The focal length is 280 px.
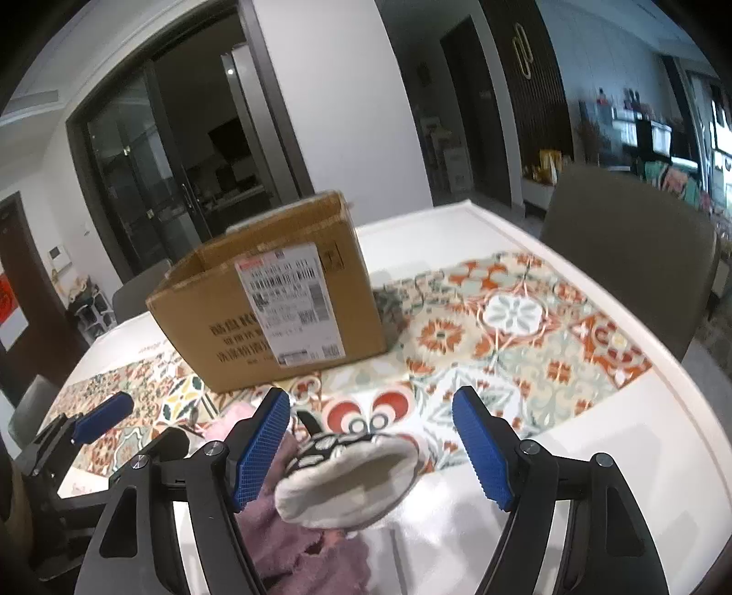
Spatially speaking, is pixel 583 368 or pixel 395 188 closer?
pixel 583 368

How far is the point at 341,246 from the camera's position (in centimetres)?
22.1

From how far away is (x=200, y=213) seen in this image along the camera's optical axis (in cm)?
137.2

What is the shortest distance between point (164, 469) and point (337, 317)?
0.670 ft

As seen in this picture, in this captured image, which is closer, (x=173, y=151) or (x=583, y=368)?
(x=583, y=368)

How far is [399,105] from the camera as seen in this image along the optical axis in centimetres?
109.0

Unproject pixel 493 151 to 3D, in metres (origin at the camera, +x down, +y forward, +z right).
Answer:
(-1.689, 2.345, 1.271)

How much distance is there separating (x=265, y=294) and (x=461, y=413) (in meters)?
0.19

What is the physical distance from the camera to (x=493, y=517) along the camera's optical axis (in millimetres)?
140

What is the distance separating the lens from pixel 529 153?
6.104 feet

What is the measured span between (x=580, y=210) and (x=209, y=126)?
150.56 inches

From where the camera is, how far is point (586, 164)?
1.071 feet

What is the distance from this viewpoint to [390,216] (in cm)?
143.2

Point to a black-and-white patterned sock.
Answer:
(348, 475)

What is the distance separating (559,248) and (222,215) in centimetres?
363.5

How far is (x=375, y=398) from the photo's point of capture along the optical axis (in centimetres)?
25.3

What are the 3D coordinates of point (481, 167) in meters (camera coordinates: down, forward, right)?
(-1.718, 2.777, 1.299)

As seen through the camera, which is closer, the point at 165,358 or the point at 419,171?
the point at 165,358
